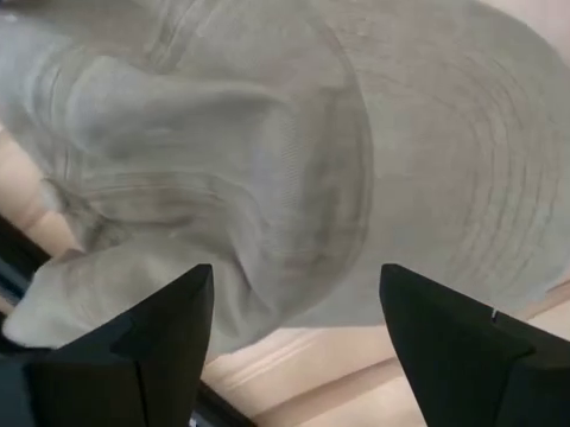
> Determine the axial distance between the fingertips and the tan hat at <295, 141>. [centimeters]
0.7
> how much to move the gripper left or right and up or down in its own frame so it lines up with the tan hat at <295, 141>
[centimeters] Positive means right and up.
-0.2, 3.9
